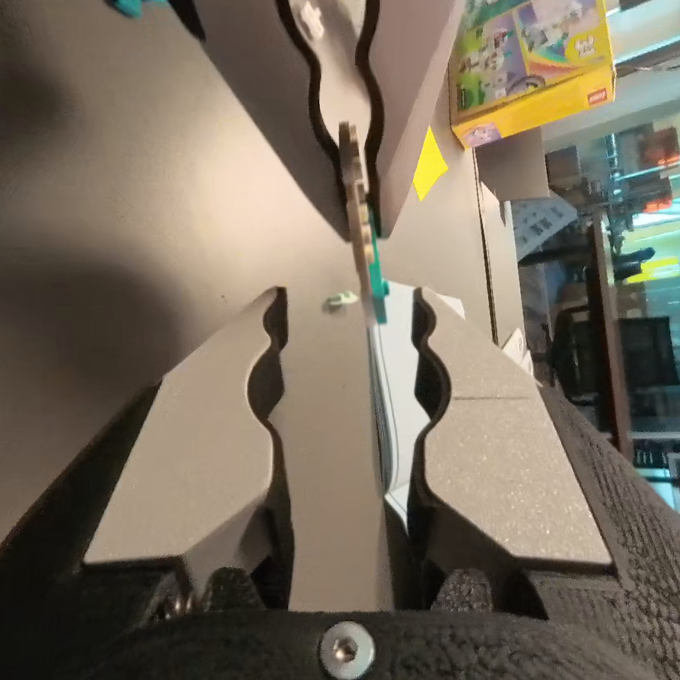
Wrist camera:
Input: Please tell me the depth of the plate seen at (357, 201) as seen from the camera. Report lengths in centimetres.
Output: 11.9 centimetres
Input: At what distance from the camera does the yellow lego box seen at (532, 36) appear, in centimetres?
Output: 41.8 centimetres
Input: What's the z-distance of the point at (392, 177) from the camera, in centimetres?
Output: 12.4 centimetres
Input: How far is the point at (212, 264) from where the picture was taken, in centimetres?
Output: 17.3 centimetres
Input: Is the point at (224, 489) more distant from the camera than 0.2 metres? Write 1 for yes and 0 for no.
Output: 0
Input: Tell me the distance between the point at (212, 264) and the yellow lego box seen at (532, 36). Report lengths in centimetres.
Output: 42.2 centimetres
